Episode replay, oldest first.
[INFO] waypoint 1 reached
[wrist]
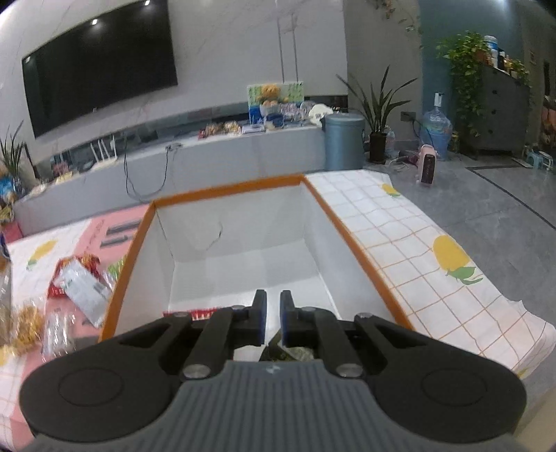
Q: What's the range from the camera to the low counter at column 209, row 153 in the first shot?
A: 1457mm
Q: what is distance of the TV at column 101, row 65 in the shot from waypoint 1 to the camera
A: 1095mm
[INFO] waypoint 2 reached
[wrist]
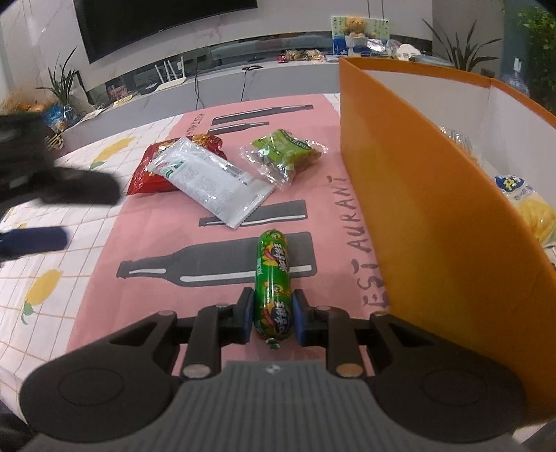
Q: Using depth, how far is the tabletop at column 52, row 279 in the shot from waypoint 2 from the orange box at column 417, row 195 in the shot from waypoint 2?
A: 333mm
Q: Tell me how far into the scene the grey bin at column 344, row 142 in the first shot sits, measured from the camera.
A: 1386mm
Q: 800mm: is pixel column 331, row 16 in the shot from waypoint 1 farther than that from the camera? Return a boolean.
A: True
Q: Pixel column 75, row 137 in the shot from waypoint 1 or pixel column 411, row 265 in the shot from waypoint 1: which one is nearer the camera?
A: Pixel column 411, row 265 in the shot from waypoint 1
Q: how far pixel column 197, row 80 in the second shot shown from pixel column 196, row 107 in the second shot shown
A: 162mm
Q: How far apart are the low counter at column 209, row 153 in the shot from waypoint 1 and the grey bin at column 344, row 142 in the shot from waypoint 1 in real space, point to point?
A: 793mm
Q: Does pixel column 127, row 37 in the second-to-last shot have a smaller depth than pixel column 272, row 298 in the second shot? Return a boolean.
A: False
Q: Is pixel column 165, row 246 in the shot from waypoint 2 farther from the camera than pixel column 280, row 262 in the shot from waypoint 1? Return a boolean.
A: False
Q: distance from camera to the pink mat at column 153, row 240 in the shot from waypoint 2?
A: 224mm
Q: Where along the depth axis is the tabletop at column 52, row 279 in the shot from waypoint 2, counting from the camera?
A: 207mm
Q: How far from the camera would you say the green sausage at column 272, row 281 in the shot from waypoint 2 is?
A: 134mm
